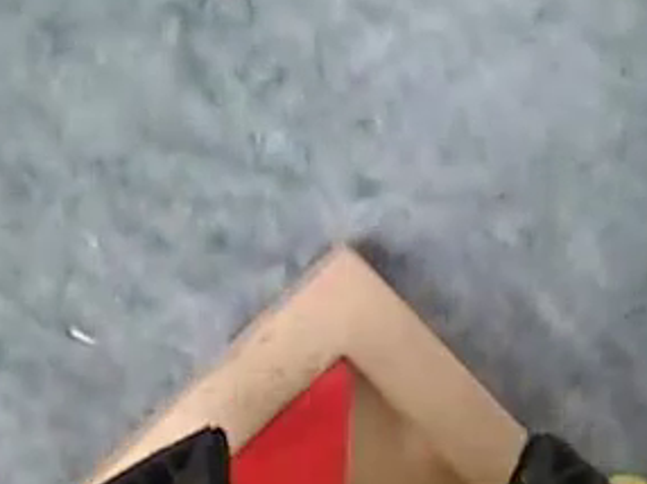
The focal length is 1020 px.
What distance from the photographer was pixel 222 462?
12.0cm

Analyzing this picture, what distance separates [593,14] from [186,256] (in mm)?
62

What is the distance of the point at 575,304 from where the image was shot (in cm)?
14.3

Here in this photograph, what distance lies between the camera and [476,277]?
141 millimetres

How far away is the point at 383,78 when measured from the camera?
137mm

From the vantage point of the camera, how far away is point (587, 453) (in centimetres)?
14.6

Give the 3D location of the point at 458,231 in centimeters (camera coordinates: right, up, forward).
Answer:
(1.8, 0.1, 14.0)

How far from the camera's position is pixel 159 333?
0.139m

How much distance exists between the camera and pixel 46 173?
0.137 metres

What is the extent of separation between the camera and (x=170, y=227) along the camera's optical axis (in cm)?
13.8

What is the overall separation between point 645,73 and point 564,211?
0.021 m

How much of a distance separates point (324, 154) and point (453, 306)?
2.7cm

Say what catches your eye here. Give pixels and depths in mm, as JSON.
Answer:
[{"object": "tray", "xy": [342, 290], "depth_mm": 132}]

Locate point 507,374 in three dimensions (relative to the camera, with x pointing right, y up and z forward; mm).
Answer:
(25, -18, 143)
